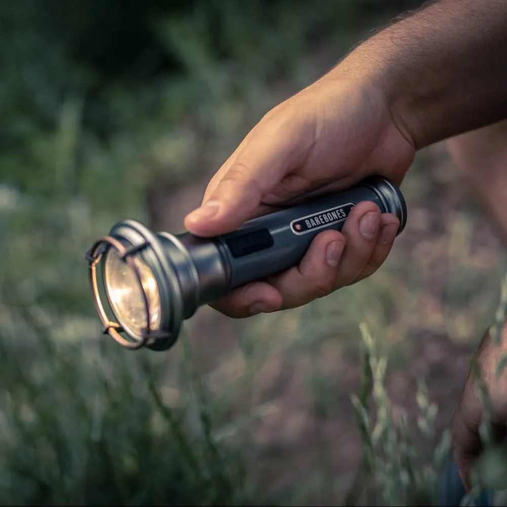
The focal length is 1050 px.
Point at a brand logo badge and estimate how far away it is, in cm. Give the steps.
Pixel: (321, 219)
Edges: (291, 229), (355, 204)
Apparent size = sqrt((355 - 291)**2 + (229 - 204)**2) = 69 px
Actual size ~ 3.9 cm
Distance from the camera = focal length * actual size / apparent size = 1050 * 3.9 / 69 = 59.3 cm
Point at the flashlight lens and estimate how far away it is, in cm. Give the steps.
Pixel: (131, 294)
Edges: (112, 247), (150, 329)
Apparent size = sqrt((150 - 112)**2 + (329 - 247)**2) = 90 px
Actual size ~ 4.7 cm
Distance from the camera = focal length * actual size / apparent size = 1050 * 4.7 / 90 = 54.8 cm
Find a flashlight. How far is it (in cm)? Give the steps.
Pixel: (207, 265)
Edges: (96, 306), (400, 194)
Apparent size = sqrt((400 - 96)**2 + (306 - 194)**2) = 324 px
Actual size ~ 17.0 cm
Distance from the camera = focal length * actual size / apparent size = 1050 * 17.0 / 324 = 55.1 cm
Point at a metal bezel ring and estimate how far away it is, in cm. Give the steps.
Pixel: (98, 304)
Edges: (103, 235), (135, 349)
Apparent size = sqrt((135 - 103)**2 + (349 - 235)**2) = 118 px
Actual size ~ 6.1 cm
Distance from the camera = focal length * actual size / apparent size = 1050 * 6.1 / 118 = 54.3 cm
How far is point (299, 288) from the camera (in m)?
0.598
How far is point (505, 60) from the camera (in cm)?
67.1
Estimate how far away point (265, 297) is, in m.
0.590
